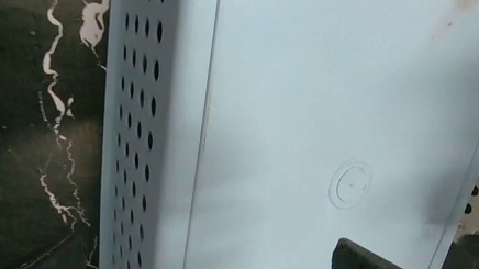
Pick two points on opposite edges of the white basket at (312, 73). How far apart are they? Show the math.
True size ≈ 21.1 cm
Edge pixels: (103, 162), (478, 170)
Apparent size = √((478 - 103)² + (170 - 162)²) = 375 px
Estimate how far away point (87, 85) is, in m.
0.221
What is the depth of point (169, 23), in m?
0.151
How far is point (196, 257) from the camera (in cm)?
18.9
